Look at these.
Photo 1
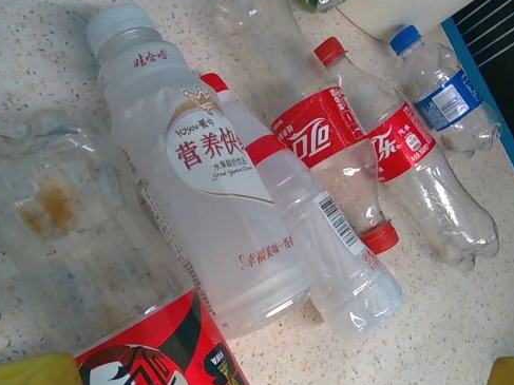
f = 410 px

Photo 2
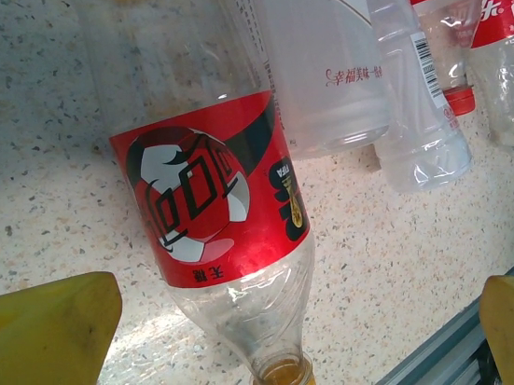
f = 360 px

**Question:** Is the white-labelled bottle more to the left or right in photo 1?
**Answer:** left

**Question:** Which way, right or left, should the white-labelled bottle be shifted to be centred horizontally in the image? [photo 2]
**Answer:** left

